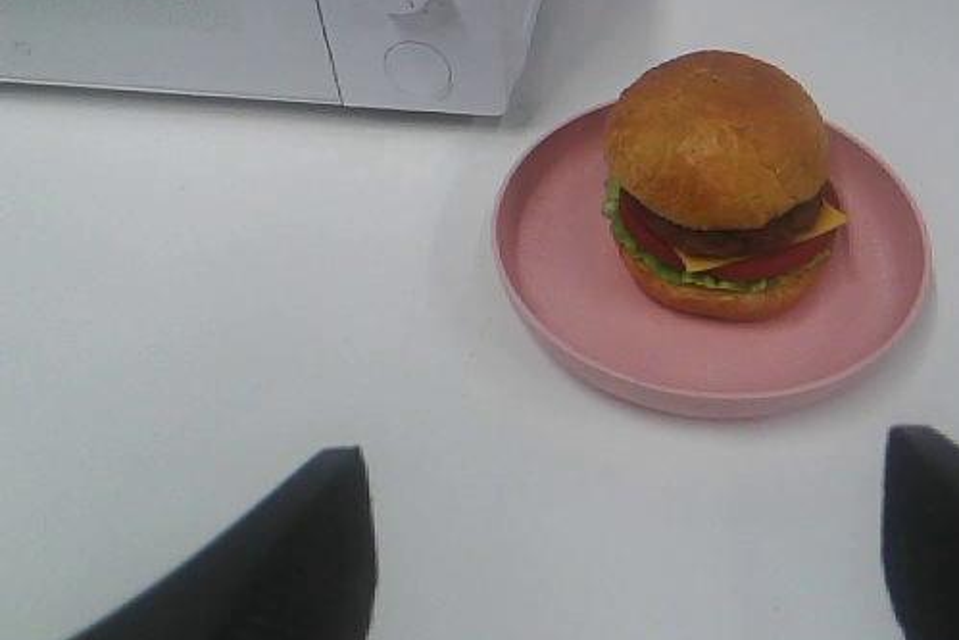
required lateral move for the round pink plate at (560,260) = Left.
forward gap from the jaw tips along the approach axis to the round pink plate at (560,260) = 0.34 m.
